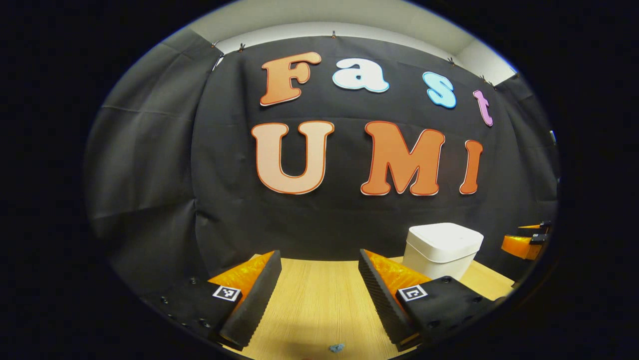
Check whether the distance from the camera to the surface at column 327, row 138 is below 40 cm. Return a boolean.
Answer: False
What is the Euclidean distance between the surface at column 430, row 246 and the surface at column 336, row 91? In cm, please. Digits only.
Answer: 70
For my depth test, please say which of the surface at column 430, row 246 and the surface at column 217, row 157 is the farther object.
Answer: surface at column 217, row 157
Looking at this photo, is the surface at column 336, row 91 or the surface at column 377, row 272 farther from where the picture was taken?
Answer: surface at column 336, row 91
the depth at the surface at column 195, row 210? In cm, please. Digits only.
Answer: 52
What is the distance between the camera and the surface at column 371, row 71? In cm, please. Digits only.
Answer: 53
